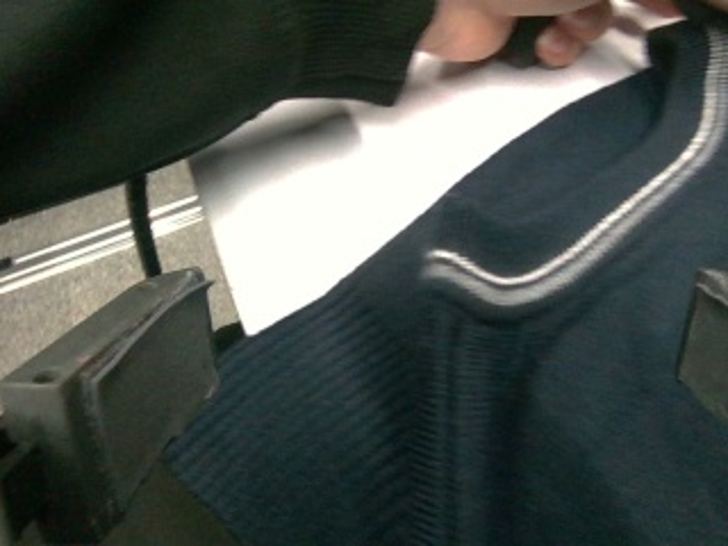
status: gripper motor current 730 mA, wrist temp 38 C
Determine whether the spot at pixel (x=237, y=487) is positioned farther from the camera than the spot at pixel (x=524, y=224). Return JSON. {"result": false}
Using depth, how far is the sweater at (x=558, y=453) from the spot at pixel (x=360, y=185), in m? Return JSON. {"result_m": 0.12}
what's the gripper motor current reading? The gripper motor current is 730 mA.
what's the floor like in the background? It's a speckled grey-beige floor with pale stripes running across it.
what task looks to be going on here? Handling or arranging a garment
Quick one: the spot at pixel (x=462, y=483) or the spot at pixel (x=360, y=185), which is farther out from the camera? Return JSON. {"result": "spot at pixel (x=360, y=185)"}
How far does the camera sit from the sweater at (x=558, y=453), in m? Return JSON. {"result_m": 0.12}
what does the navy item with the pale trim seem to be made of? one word Fabric
